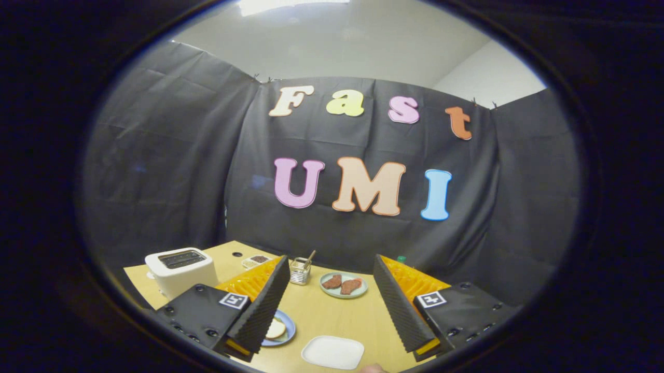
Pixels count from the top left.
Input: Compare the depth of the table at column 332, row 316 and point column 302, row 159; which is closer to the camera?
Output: The table at column 332, row 316
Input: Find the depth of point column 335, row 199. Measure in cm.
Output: 87.8 centimeters
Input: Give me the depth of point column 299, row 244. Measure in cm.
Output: 89.6 centimeters
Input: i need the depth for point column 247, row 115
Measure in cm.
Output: 99.3 centimeters
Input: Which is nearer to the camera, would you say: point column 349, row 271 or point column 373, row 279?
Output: Point column 373, row 279
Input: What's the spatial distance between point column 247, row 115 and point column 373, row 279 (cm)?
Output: 142.7 centimeters
